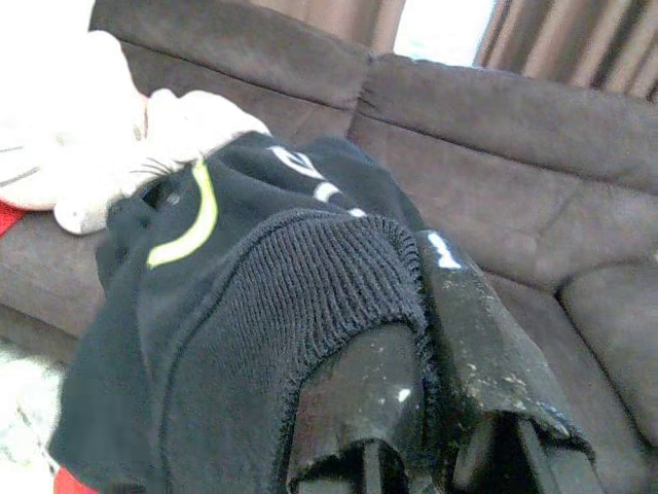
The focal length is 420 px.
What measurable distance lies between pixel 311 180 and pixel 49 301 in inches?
33.08

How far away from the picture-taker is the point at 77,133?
81.4cm

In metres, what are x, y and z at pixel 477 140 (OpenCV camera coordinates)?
(0.382, -0.259, 1.071)

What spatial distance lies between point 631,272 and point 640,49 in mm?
631

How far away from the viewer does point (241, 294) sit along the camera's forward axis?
0.092m

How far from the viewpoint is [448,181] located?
3.501ft

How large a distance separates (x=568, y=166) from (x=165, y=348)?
1143 millimetres

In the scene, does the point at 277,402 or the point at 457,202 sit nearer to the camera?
the point at 277,402

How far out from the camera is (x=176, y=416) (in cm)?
10.6

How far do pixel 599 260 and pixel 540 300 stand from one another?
0.619 ft

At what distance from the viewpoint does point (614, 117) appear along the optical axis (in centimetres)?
101.1

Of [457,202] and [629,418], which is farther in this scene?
[457,202]

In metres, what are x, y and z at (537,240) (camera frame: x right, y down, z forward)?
(0.518, -0.001, 1.033)

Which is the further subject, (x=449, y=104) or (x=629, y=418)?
(x=449, y=104)

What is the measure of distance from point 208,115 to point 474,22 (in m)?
0.841

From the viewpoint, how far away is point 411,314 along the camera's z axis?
0.204 feet

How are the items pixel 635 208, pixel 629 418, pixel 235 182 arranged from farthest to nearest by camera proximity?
pixel 635 208, pixel 629 418, pixel 235 182

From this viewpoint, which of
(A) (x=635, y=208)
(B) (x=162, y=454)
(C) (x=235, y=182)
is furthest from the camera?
(A) (x=635, y=208)

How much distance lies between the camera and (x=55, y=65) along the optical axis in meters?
0.816

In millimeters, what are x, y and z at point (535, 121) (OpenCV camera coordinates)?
(517, -299, 1042)

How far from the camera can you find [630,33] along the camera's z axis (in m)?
1.138

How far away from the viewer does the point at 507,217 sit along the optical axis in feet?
3.415

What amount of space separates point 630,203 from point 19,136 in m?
1.328
